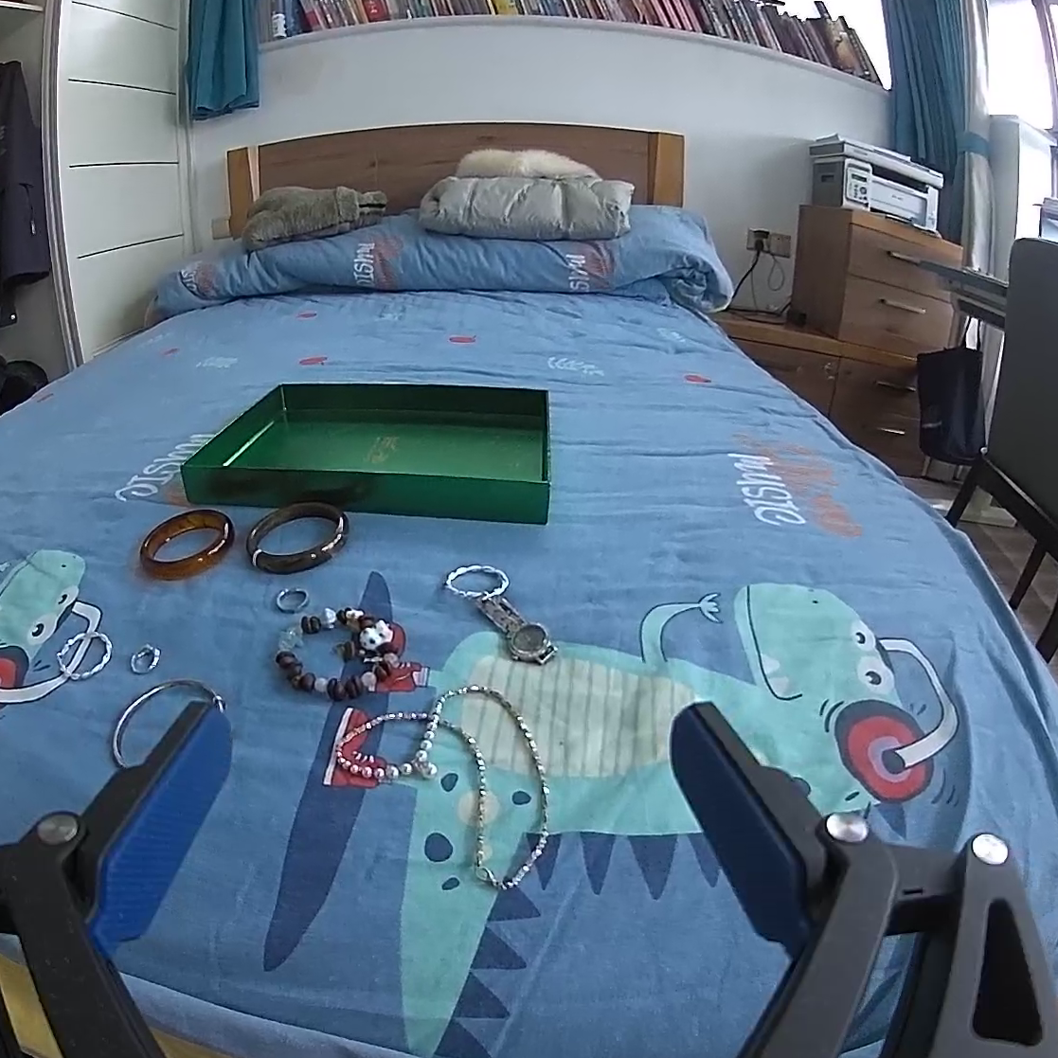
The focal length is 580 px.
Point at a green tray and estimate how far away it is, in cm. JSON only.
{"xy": [435, 452], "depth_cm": 52.8}
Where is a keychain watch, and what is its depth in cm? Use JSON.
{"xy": [529, 644], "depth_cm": 31.8}
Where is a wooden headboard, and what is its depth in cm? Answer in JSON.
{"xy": [398, 161], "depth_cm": 162.3}
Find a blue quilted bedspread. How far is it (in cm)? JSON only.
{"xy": [719, 549], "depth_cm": 38.8}
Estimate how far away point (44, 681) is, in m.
0.298
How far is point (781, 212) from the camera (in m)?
1.539
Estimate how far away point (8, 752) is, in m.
0.250
